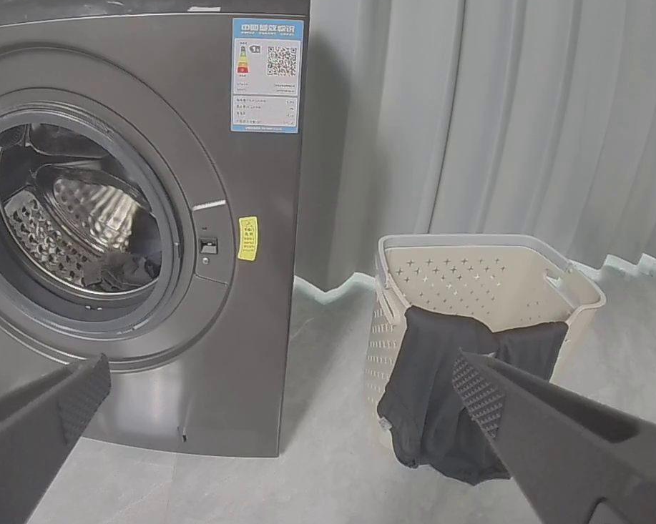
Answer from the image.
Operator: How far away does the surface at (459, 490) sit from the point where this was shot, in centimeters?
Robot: ~65.3 cm
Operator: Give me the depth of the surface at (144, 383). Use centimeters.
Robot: ~52.4 cm
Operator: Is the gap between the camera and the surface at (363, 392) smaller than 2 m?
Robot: yes
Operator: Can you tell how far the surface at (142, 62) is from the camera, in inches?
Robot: ~11.4 in
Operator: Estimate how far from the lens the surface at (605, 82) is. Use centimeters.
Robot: ~91.0 cm
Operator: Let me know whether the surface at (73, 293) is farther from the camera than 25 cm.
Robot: yes
